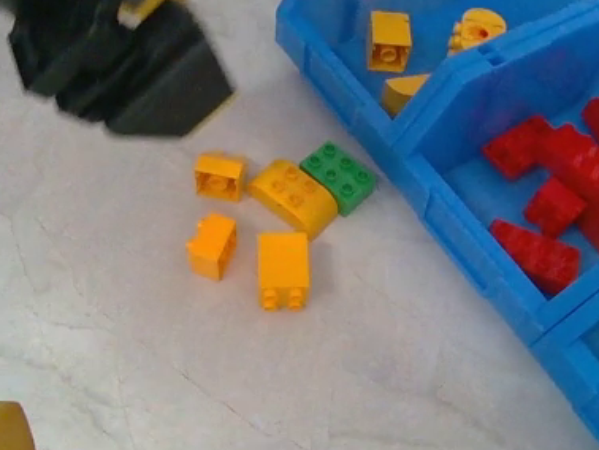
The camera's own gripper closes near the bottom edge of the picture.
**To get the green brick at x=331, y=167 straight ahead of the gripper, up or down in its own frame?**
down

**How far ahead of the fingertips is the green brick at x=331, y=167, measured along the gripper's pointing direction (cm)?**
about 34.8 centimeters

